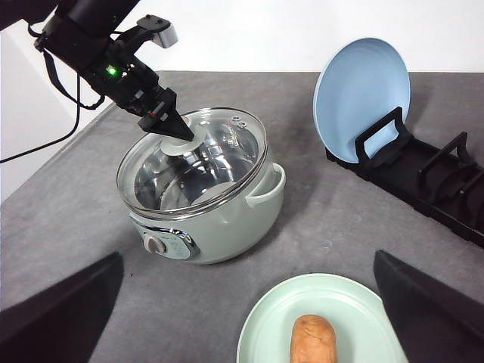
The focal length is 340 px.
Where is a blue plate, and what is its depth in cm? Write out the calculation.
Position in the image: (364, 82)
Opposite edges: (319, 132), (402, 59)
Span in the image = √((402 - 319)² + (132 - 59)²) = 111 px
Real span ≈ 19.1 cm
Depth = focal length × real span / span in the image = 340 × 19.1 / 111 = 58.5 cm
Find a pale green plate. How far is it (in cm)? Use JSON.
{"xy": [367, 339], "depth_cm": 41.2}
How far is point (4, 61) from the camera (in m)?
1.30
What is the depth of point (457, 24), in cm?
65.8
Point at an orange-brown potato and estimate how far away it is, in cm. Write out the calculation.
Position in the image: (313, 342)
Opposite edges: (292, 338), (335, 338)
Span in the image = 335 - 292 = 43 px
Real span ≈ 4.8 cm
Depth = focal length × real span / span in the image = 340 × 4.8 / 43 = 38.0 cm
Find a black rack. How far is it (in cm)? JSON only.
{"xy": [441, 183], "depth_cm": 51.2}
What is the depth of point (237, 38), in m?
0.90
